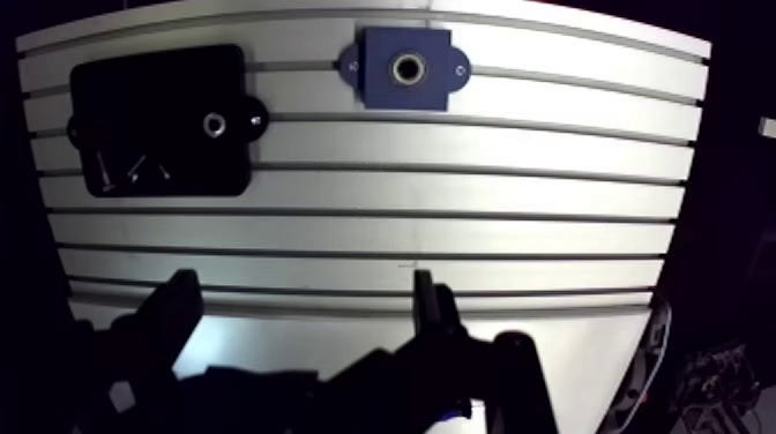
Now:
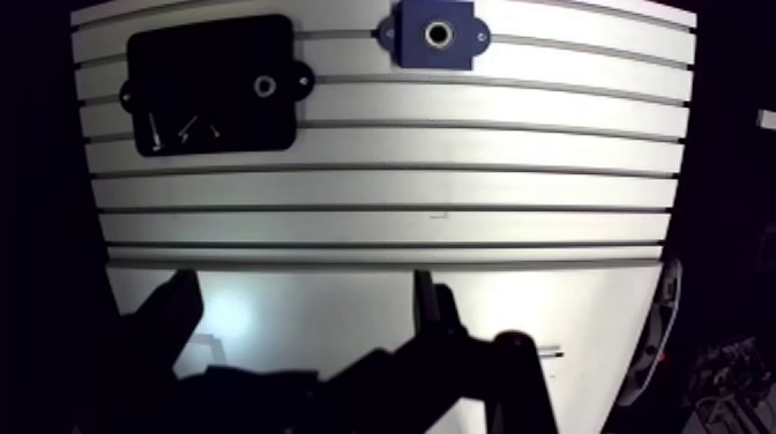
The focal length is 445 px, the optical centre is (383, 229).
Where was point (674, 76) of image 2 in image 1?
[681, 113]
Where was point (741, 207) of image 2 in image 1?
[738, 215]
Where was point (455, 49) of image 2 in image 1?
[428, 85]
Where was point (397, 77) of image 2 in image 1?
[362, 116]
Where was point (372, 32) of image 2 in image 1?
[333, 64]
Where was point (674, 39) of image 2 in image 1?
[684, 72]
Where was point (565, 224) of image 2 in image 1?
[547, 273]
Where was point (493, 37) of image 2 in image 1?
[474, 70]
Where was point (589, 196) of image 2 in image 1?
[575, 244]
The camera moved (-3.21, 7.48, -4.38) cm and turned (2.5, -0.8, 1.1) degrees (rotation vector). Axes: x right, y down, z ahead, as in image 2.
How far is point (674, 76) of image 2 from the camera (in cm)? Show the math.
Same point in image 1: (681, 113)
Lens distortion: too large to triangulate
Depth ≈ 44.9 cm
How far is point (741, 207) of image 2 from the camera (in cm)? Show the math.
Same point in image 1: (738, 215)
Lens distortion: too large to triangulate
Depth ≈ 153.1 cm
